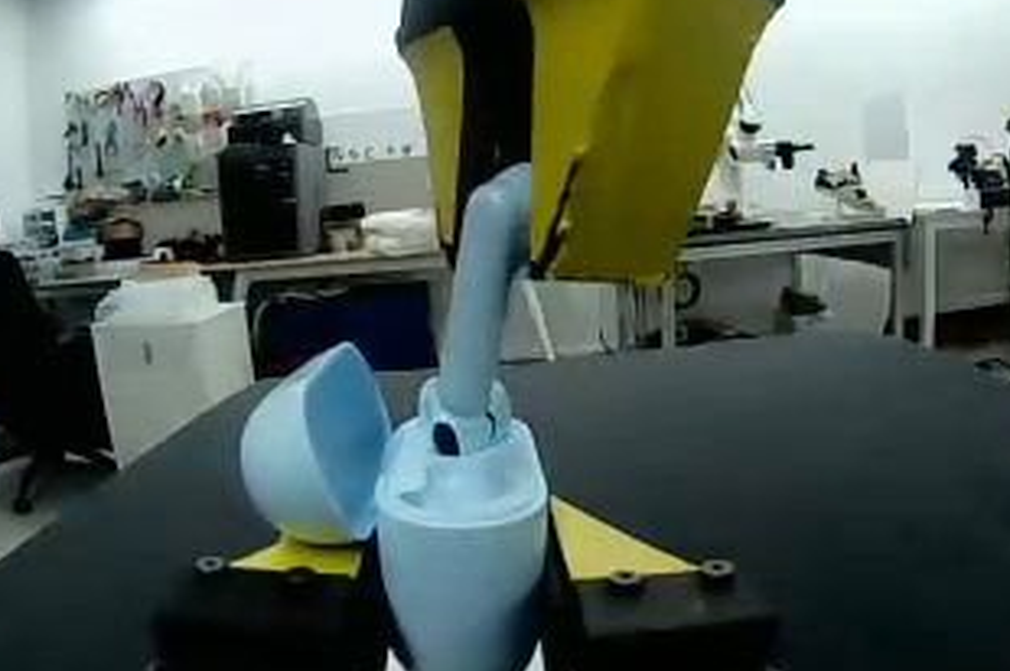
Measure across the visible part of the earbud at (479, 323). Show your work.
True size ≈ 3.3 cm
Edges: (463, 418), (505, 171)
Apparent size = √((505 - 463)² + (418 - 171)²) = 251 px
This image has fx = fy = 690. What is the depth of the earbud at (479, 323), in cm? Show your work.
Distance from the camera = focal length · true size / apparent size = 690 · 3.3 / 251 = 9.1 cm
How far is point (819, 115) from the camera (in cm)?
290.9
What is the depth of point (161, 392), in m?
2.105
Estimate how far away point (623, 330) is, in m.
2.990
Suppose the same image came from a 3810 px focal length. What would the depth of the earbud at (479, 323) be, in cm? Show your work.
Distance from the camera = focal length · true size / apparent size = 3810 · 3.3 / 251 = 50.1 cm
